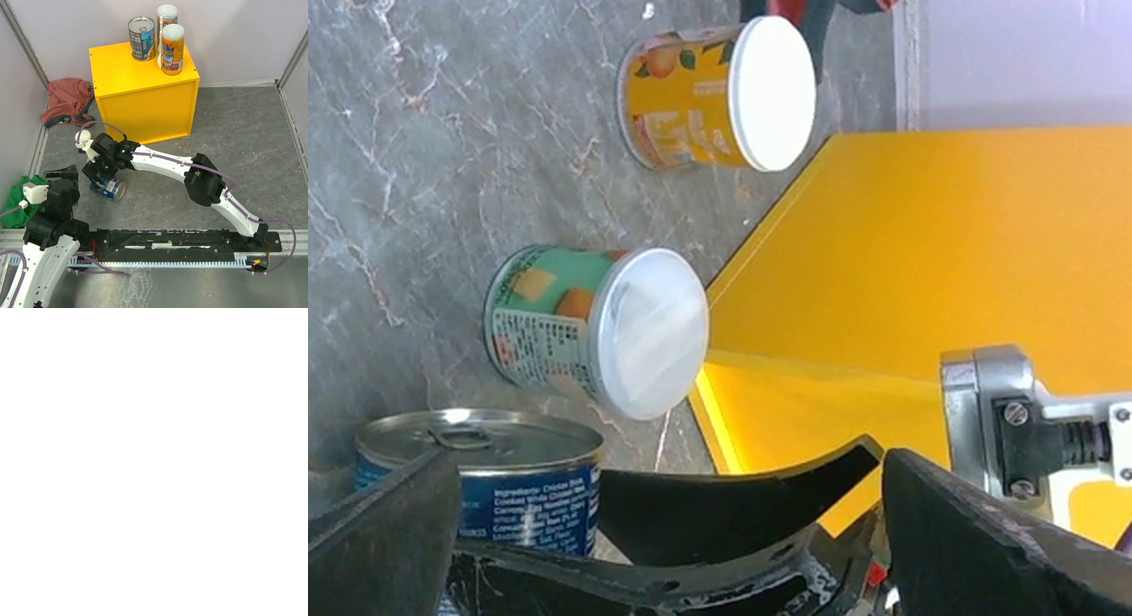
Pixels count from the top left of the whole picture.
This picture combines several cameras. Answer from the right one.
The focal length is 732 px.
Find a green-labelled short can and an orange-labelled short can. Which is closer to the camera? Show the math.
Green-labelled short can: at (602, 329), depth: about 26.4 cm
Orange-labelled short can: at (714, 95), depth: about 31.6 cm
Compare the depths: 26.4 < 31.6
Answer: green-labelled short can
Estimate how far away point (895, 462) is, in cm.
13.9
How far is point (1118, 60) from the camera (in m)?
0.546
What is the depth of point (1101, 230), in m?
0.366
